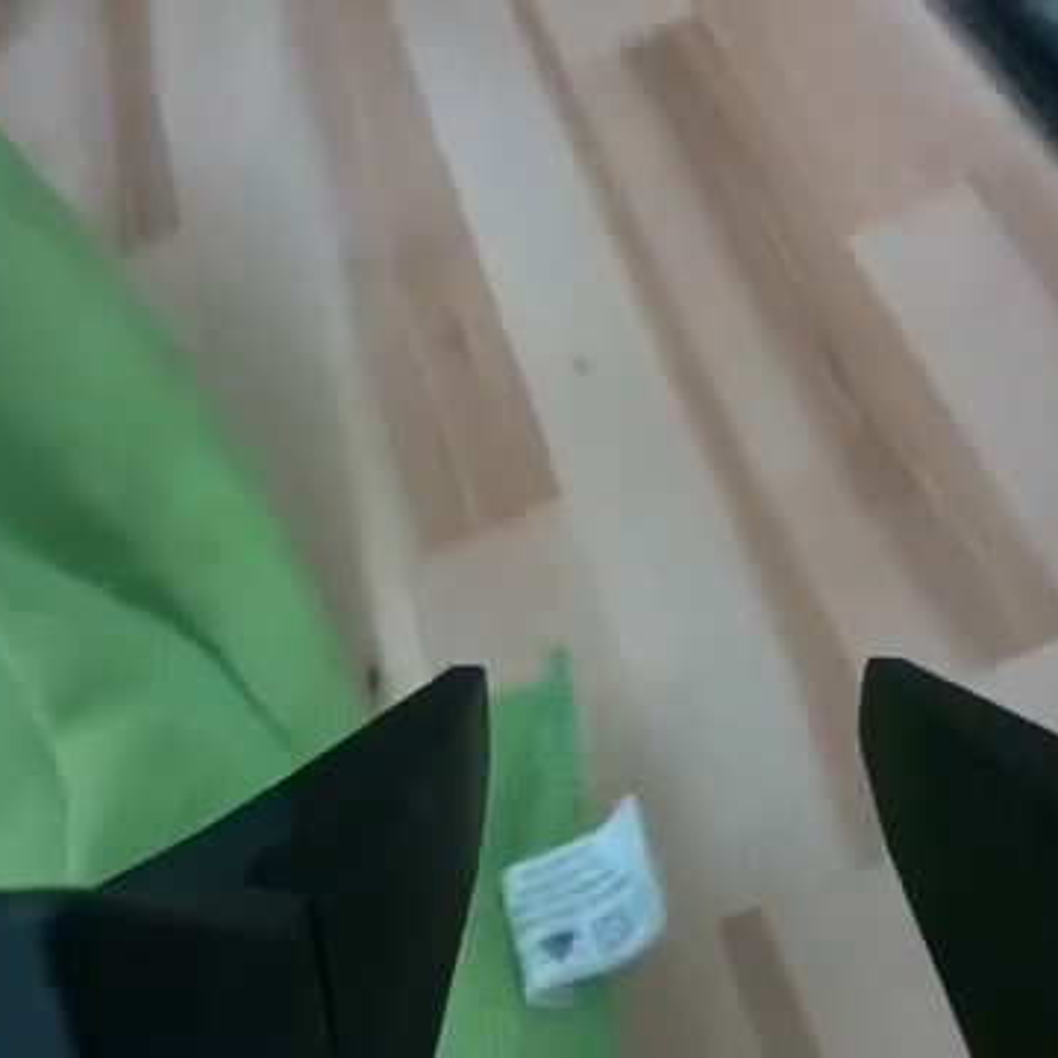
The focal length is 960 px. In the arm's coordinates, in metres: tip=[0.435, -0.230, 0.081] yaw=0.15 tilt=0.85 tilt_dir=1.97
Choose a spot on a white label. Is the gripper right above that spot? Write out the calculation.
White label: pixel (580, 900)
Spot straight below the gripper: (758, 830)
Error right in the picture ~ -0.021 m
Error up in the picture ~ -0.017 m
Picture right, in the arm's axes = (cos(yaw), sin(yaw)) = (cos(0.15), sin(0.15)) = (0.989, 0.149)
Picture up, in the arm's axes = (-sin(yaw), cos(yaw)) = (-0.149, 0.989)
Move = error right * picture right + error up * picture up = -0.021 * (0.989, 0.149) + (-0.017) * (-0.149, 0.989) = (-0.018, -0.020) m
New position = tip + move = (0.435, -0.230) + (-0.018, -0.020) = (0.417, -0.250) m
Length of the move = sqrt((-0.018)**2 + (-0.020)**2) = 0.027 m
Lined up (within 0.02 m)? 0.027 >= 0.02, so no
